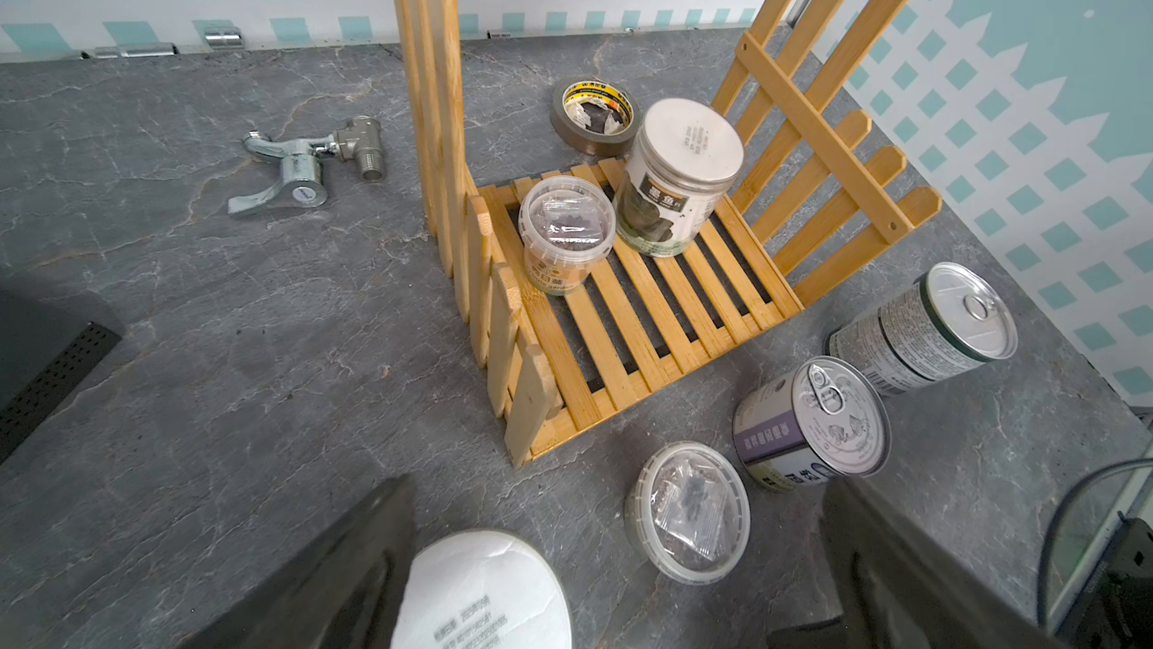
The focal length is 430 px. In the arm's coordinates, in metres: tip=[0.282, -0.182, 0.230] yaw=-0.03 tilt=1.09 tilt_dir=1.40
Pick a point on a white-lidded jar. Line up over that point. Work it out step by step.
White-lidded jar: at (681, 178)
Spot straight below the gripper: (528, 549)
Error right in the image ≈ 0.076 m
Error up in the image ≈ 0.208 m
Image right, in the arm's axes = (cos(yaw), sin(yaw)) = (cos(-0.03), sin(-0.03)) = (1.000, -0.030)
Image up, in the arm's axes = (-sin(yaw), cos(yaw)) = (0.030, 1.000)
Move = error right * image right + error up * image up = 0.076 * (1.000, -0.030) + 0.208 * (0.030, 1.000) = (0.082, 0.206) m
Goal = tip + move = (0.282, -0.182) + (0.082, 0.206) = (0.364, 0.024) m
Length of the move = sqrt(0.082^2 + 0.206^2) = 0.222 m
Lined up to begin with (within 0.02 m)? 0.222 >= 0.02, so no
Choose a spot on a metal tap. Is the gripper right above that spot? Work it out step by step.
Metal tap: at (302, 172)
Spot straight below the gripper: (528, 549)
Error right in the image ≈ -0.199 m
Error up in the image ≈ 0.225 m
Image right, in the arm's axes = (cos(yaw), sin(yaw)) = (cos(-0.03), sin(-0.03)) = (1.000, -0.030)
Image up, in the arm's axes = (-sin(yaw), cos(yaw)) = (0.030, 1.000)
Move = error right * image right + error up * image up = -0.199 * (1.000, -0.030) + 0.225 * (0.030, 1.000) = (-0.192, 0.231) m
Goal = tip + move = (0.282, -0.182) + (-0.192, 0.231) = (0.090, 0.049) m
Length of the move = sqrt((-0.192)^2 + 0.231^2) = 0.300 m
Lined up (within 0.02 m)? 0.300 >= 0.02, so no
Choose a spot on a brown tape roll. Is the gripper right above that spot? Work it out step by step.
Brown tape roll: at (597, 116)
Spot straight below the gripper: (528, 549)
Error right in the image ≈ 0.032 m
Error up in the image ≈ 0.387 m
Image right, in the arm's axes = (cos(yaw), sin(yaw)) = (cos(-0.03), sin(-0.03)) = (1.000, -0.030)
Image up, in the arm's axes = (-sin(yaw), cos(yaw)) = (0.030, 1.000)
Move = error right * image right + error up * image up = 0.032 * (1.000, -0.030) + 0.387 * (0.030, 1.000) = (0.044, 0.386) m
Goal = tip + move = (0.282, -0.182) + (0.044, 0.386) = (0.326, 0.204) m
Length of the move = sqrt(0.044^2 + 0.386^2) = 0.388 m
Lined up (within 0.02 m)? 0.388 >= 0.02, so no
